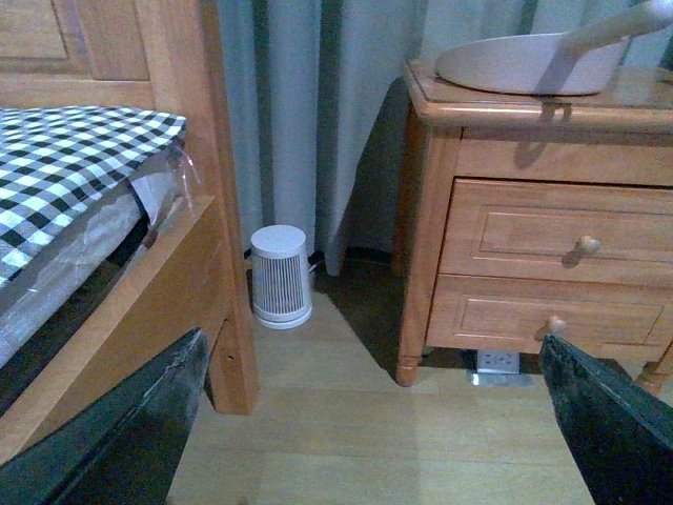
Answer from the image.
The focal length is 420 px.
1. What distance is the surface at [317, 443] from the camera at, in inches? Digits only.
26.7
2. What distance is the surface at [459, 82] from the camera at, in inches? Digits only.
22.3
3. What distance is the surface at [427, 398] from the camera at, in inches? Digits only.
29.4
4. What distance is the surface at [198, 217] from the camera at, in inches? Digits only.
17.1
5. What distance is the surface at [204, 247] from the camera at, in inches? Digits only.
17.7
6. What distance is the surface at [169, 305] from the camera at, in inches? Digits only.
14.3
